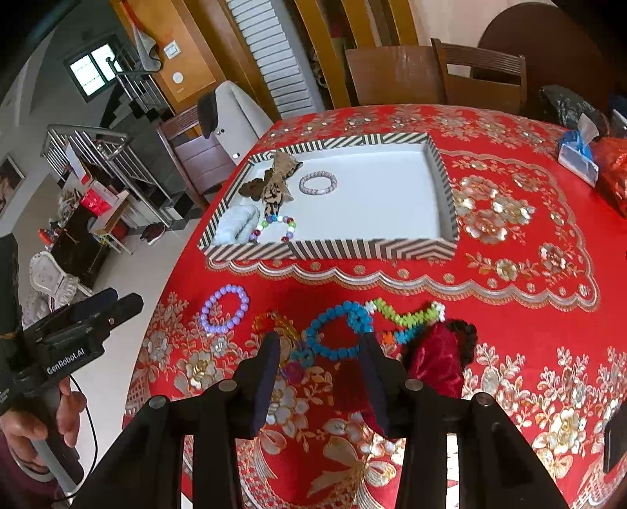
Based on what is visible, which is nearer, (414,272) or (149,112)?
(414,272)

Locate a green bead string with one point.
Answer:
[408, 315]

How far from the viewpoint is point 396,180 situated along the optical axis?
1.035 feet

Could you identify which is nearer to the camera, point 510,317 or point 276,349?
point 276,349

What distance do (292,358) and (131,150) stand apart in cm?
221.3

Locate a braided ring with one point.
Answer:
[318,183]

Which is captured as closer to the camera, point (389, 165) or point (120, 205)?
point (389, 165)

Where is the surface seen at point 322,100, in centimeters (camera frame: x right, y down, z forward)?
(3.1, -92.4, 100.8)

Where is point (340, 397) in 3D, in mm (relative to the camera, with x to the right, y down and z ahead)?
(21, 106, 194)

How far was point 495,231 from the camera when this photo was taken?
23.3 cm

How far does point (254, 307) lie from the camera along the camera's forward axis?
27.6 cm

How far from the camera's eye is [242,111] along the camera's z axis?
0.71 metres

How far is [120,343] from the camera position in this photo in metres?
1.43

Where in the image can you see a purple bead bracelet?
(225, 309)

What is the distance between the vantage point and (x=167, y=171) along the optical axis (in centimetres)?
191.1

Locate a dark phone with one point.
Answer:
(615, 439)

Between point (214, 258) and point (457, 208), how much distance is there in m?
0.34

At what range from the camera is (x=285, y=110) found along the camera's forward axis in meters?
0.97

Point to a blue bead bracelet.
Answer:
(333, 354)

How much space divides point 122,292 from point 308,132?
226.8cm

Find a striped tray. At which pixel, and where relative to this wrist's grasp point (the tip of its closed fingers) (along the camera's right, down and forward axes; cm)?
(333, 249), offset (1.8, -6.7, 12.8)

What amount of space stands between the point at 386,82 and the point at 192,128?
33.07 inches

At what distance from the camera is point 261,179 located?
38.6cm
